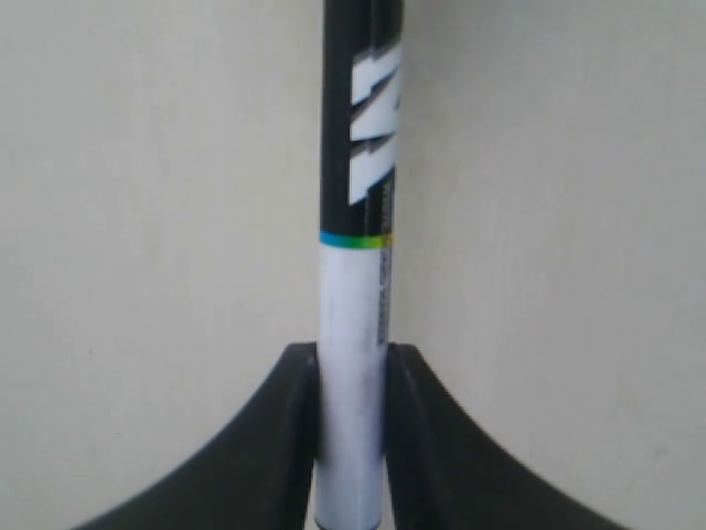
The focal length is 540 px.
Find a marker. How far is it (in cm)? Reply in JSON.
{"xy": [364, 28], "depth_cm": 8.8}
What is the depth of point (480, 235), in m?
0.146
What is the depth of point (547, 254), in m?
0.140
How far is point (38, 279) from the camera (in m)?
0.240
